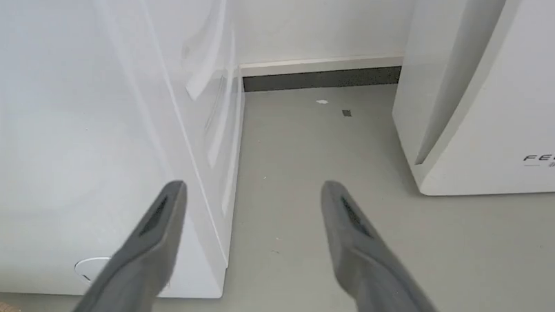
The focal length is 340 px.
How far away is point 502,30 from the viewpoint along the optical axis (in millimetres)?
360

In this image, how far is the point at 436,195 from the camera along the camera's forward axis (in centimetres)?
57.6

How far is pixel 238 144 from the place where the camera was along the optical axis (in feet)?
2.150

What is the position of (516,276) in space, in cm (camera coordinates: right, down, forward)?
(32.2, 16.3, 47.2)

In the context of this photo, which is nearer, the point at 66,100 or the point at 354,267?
the point at 354,267

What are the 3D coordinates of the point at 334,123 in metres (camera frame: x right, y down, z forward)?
(0.119, -0.068, 0.731)

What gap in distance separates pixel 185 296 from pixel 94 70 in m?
0.336

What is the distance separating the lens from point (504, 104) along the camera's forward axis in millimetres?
416

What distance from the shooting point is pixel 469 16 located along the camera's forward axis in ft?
1.278

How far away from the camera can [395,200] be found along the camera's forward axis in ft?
1.888

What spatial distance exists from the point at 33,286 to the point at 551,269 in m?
0.708

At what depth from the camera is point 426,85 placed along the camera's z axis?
50.3 centimetres

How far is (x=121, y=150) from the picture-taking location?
23.9 cm

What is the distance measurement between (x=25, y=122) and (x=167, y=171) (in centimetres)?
10.2

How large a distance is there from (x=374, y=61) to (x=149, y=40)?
2.090 feet

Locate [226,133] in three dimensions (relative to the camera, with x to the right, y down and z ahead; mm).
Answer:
(-79, -35, 523)

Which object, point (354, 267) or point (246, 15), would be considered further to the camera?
point (246, 15)

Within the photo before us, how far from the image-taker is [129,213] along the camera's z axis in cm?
29.6

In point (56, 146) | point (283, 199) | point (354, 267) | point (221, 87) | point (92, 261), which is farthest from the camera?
point (283, 199)

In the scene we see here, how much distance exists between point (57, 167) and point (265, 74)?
2.021 ft

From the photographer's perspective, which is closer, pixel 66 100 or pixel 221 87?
pixel 66 100

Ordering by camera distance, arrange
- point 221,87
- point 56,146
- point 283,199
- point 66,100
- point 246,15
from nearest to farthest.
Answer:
1. point 66,100
2. point 56,146
3. point 221,87
4. point 283,199
5. point 246,15

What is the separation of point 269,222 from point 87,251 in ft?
0.929
